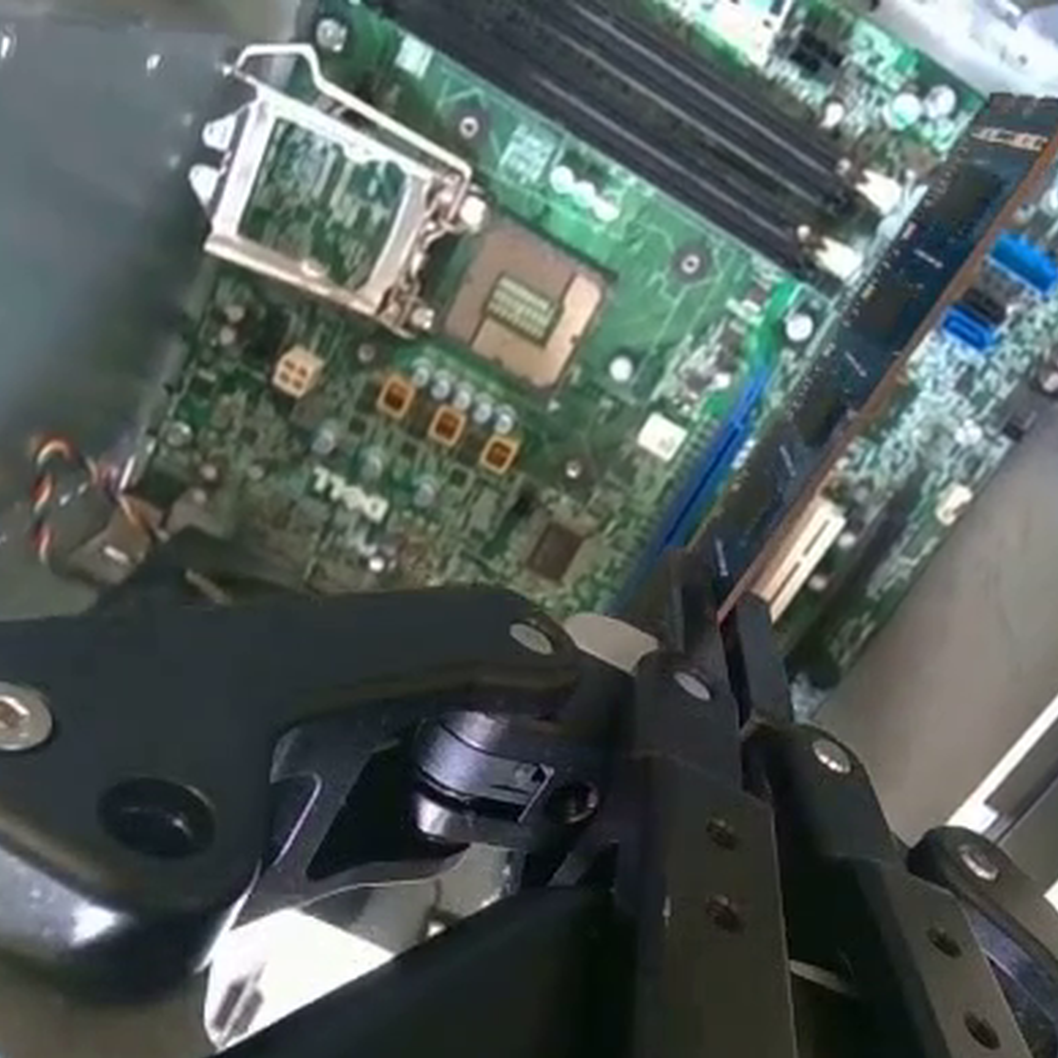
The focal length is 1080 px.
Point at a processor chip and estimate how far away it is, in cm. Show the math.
Location: (527, 301)
Edges: (465, 273), (583, 336)
Span in pixels = sqrt((583 - 465)^2 + (336 - 273)^2) = 134 px
Actual span ≈ 4.0 cm
Distance from the camera = focal length * actual span / span in pixels = 1080 * 4.0 / 134 = 32.2 cm
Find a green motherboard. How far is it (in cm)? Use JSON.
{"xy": [519, 437], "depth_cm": 35.4}
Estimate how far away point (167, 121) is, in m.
0.267
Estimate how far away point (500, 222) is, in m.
0.322
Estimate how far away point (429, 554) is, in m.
0.374
